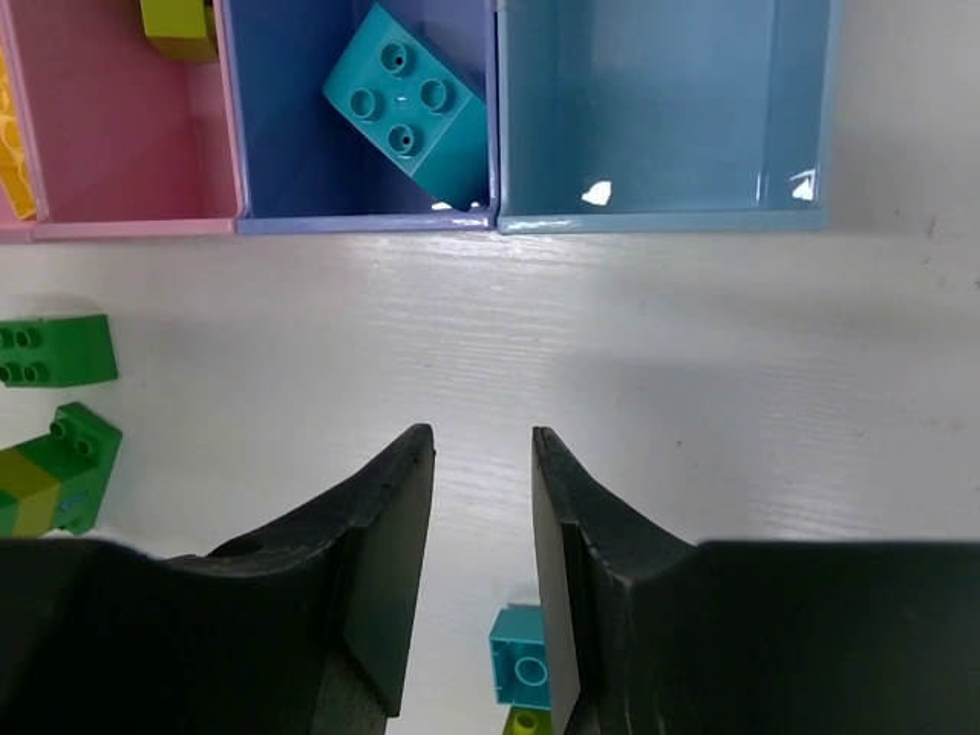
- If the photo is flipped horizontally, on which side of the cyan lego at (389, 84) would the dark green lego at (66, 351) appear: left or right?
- right
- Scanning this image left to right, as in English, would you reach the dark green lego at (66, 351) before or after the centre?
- before
